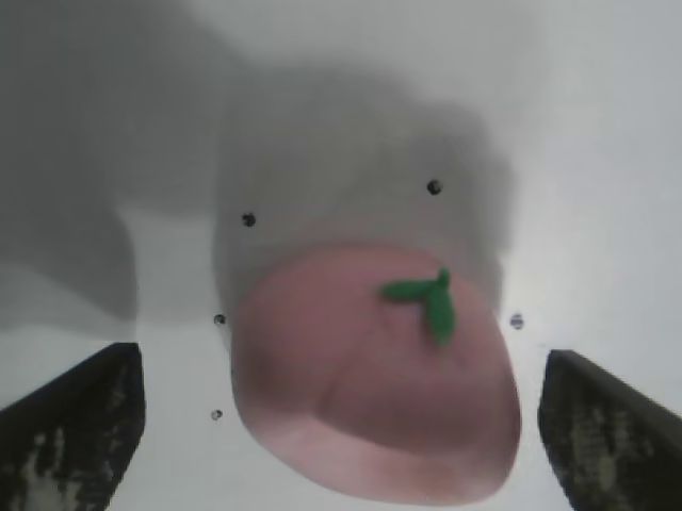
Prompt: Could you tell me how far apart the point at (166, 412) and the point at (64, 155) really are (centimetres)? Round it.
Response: 7

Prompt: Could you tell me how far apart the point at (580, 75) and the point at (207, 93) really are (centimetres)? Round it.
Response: 9

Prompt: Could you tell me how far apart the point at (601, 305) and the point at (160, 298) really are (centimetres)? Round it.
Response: 12

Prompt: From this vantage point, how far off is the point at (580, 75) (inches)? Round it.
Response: 5

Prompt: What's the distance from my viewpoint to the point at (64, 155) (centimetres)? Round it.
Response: 13

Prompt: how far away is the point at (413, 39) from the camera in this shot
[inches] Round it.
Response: 5

